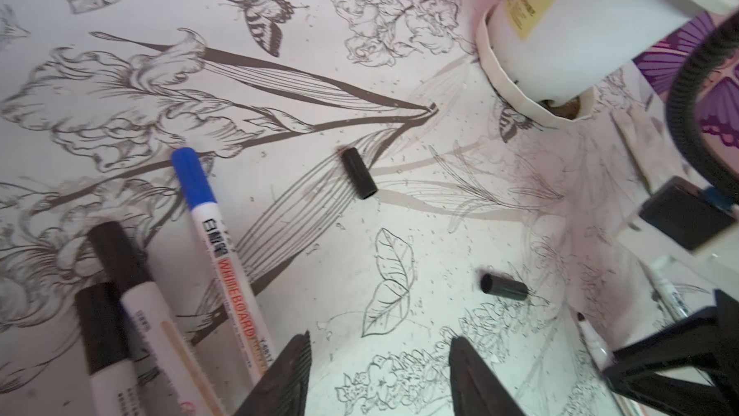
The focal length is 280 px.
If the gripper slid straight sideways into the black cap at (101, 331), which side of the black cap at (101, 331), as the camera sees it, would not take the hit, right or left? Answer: Left.
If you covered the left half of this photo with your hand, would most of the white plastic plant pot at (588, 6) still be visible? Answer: Yes.
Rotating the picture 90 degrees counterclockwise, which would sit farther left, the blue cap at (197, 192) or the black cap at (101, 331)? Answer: The blue cap.
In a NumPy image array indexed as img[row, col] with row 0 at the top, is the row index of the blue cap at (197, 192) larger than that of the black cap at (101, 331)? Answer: No.
